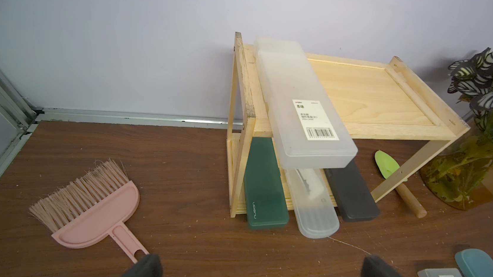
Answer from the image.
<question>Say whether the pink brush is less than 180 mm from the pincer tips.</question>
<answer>no</answer>
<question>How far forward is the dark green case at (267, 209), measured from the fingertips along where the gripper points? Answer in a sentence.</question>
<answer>Projected onto the approach axis, the distance from the fingertips to the dark green case comes to 194 mm.</answer>
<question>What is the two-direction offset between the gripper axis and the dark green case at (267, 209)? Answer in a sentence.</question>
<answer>The in-plane displacement from the gripper axis to the dark green case at (267, 209) amounts to 8 mm right and 160 mm down.</answer>
